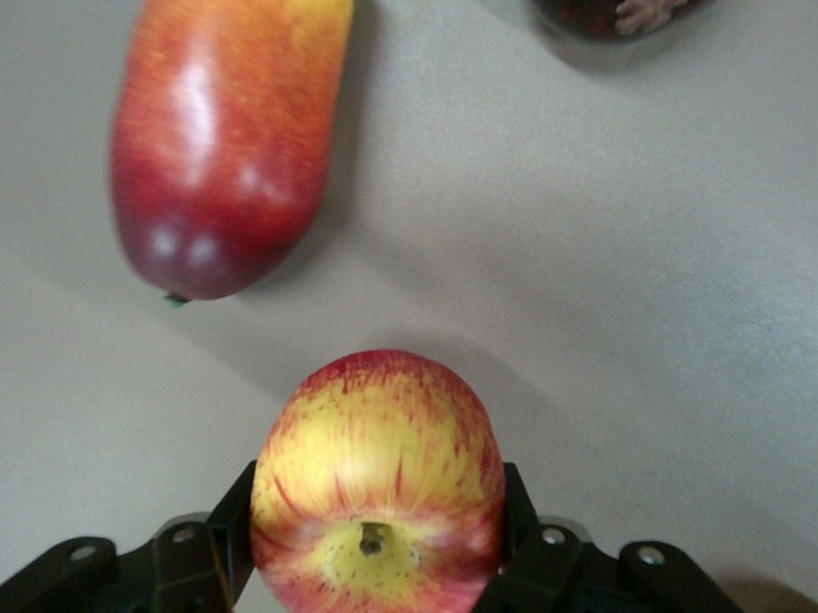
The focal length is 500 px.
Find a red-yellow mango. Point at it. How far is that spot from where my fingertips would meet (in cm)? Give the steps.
Where the fingertips would meet: pixel (382, 499), depth ~ 16.4 cm
Red-yellow mango: pixel (225, 142), depth ~ 13.5 cm
Forward = object depth - fingertip depth = 13.5 - 16.4 = -2.9 cm
Right of the fingertips ~ -4.1 cm
Down from the fingertips ~ -10.9 cm
Straight-line distance = sqrt(forward**2 + right**2 + down**2) = sqrt((-2.9)**2 + (-4.1)**2 + (-10.9)**2) = 12.0 cm
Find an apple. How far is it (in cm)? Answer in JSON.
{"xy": [378, 484], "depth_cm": 10.8}
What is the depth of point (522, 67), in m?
0.169
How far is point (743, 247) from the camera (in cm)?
17.5
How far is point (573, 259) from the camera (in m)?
0.185
